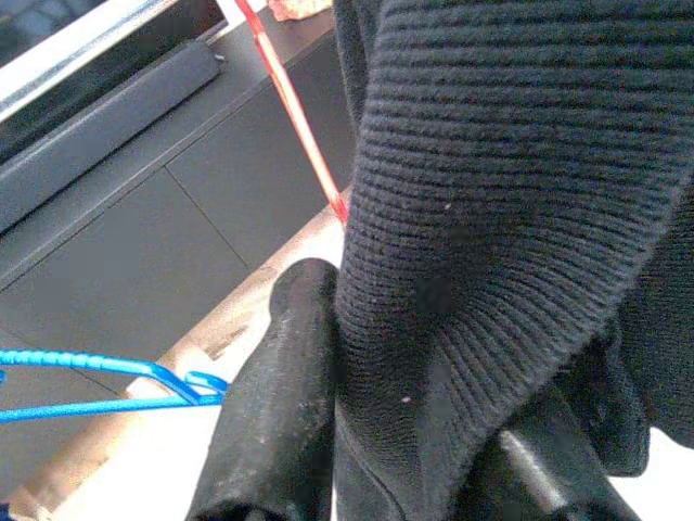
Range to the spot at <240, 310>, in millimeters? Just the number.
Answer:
1043
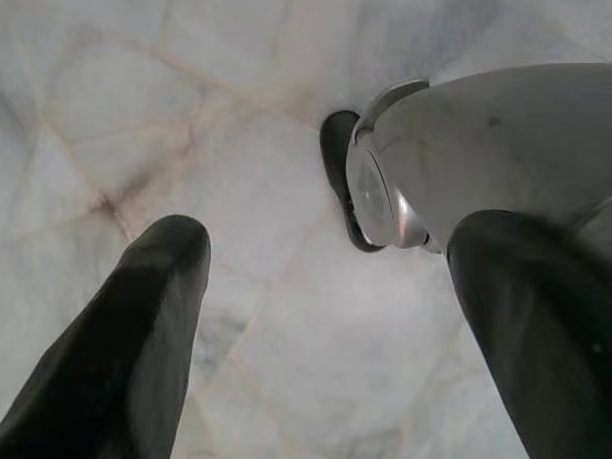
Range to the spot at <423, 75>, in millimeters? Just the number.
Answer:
546
